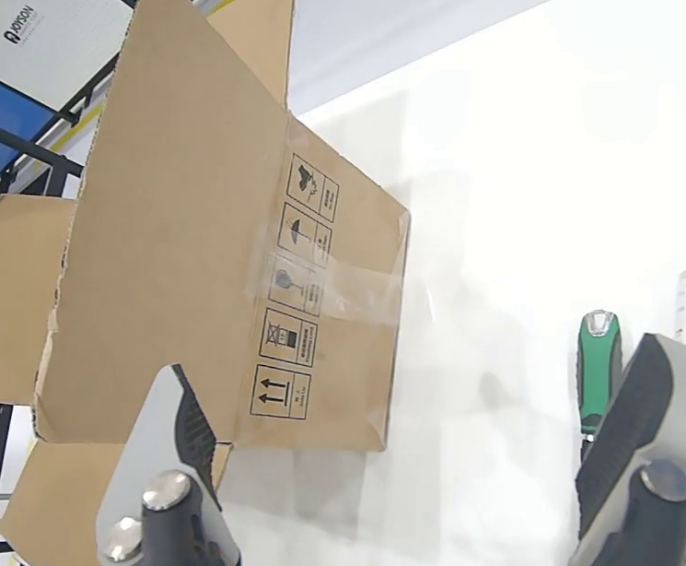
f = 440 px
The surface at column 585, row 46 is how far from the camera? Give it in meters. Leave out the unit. 0.366
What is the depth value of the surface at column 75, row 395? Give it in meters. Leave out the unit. 0.208
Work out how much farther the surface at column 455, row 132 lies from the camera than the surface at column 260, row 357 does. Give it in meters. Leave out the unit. 0.137
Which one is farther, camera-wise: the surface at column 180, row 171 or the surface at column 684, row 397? surface at column 180, row 171
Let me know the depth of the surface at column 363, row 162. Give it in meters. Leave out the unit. 0.515
